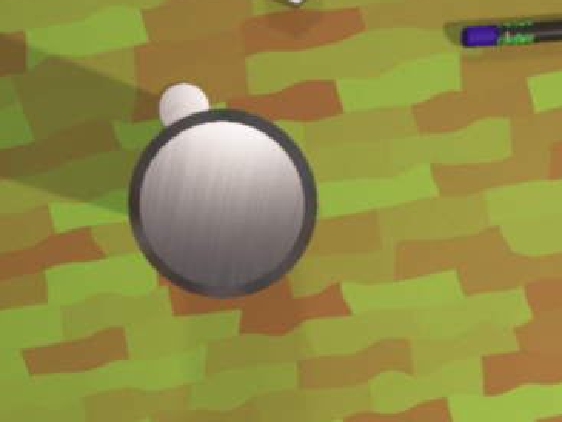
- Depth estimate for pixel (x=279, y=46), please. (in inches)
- 12.5 inches.
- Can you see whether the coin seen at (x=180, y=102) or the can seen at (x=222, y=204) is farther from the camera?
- The coin.
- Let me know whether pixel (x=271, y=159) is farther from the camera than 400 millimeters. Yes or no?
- No.
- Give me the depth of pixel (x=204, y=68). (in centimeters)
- 31.6 centimeters.
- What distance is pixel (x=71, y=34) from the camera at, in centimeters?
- 31.3 centimeters.
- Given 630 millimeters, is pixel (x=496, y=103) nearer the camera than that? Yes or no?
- Yes.
